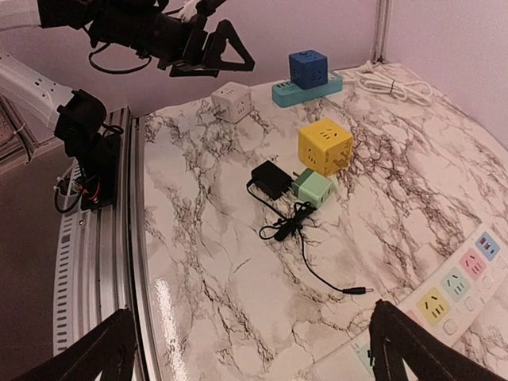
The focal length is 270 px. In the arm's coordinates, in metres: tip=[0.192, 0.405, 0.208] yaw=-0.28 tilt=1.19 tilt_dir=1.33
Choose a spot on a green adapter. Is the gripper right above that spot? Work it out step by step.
Green adapter: pixel (313, 188)
Going straight down, the gripper lands at: (268, 367)
Error right in the picture ≈ 0.072 m
Error up in the picture ≈ 0.213 m
Picture right, in the arm's axes = (cos(yaw), sin(yaw)) = (cos(-0.28), sin(-0.28)) = (0.961, -0.276)
Picture up, in the arm's axes = (-sin(yaw), cos(yaw)) = (0.276, 0.961)
Move = error right × picture right + error up × picture up = 0.072 × (0.961, -0.276) + 0.213 × (0.276, 0.961) = (0.128, 0.185) m
Goal = tip + move = (0.192, 0.405) + (0.128, 0.185) = (0.320, 0.590) m
Distance to move = √(0.128² + 0.185²) = 0.225 m
Lined up (within 0.02 m)? 0.225 ≥ 0.02, so no
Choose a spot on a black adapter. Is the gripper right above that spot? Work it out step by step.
Black adapter: pixel (271, 178)
Going straight down, the gripper lands at: (268, 367)
Error right in the picture ≈ 0.017 m
Error up in the picture ≈ 0.238 m
Picture right, in the arm's axes = (cos(yaw), sin(yaw)) = (cos(-0.28), sin(-0.28)) = (0.961, -0.276)
Picture up, in the arm's axes = (-sin(yaw), cos(yaw)) = (0.276, 0.961)
Move = error right × picture right + error up × picture up = 0.017 × (0.961, -0.276) + 0.238 × (0.276, 0.961) = (0.082, 0.224) m
Goal = tip + move = (0.192, 0.405) + (0.082, 0.224) = (0.274, 0.629) m
Distance to move = √(0.082² + 0.224²) = 0.239 m
Lined up (within 0.02 m)? 0.239 ≥ 0.02, so no
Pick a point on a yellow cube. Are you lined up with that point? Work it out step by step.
Yellow cube: pixel (325, 144)
Going straight down, the gripper lands at: (268, 367)
Error right in the picture ≈ 0.095 m
Error up in the picture ≈ 0.260 m
Picture right, in the arm's axes = (cos(yaw), sin(yaw)) = (cos(-0.28), sin(-0.28)) = (0.961, -0.276)
Picture up, in the arm's axes = (-sin(yaw), cos(yaw)) = (0.276, 0.961)
Move = error right × picture right + error up × picture up = 0.095 × (0.961, -0.276) + 0.260 × (0.276, 0.961) = (0.163, 0.224) m
Goal = tip + move = (0.192, 0.405) + (0.163, 0.224) = (0.355, 0.629) m
Distance to move = √(0.163² + 0.224²) = 0.277 m
Lined up (within 0.02 m)? 0.277 ≥ 0.02, so no
